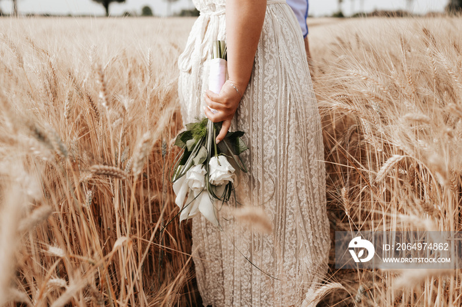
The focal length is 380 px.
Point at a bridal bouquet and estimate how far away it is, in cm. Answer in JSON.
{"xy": [206, 157], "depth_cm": 96.6}
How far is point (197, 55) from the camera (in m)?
1.076
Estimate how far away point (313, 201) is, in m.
1.139
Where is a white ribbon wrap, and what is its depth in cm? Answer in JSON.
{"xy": [216, 76], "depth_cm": 99.0}
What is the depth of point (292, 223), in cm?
109.3
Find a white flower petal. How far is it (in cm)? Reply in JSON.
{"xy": [180, 191], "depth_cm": 98.3}
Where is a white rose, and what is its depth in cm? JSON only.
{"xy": [220, 170], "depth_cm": 90.9}
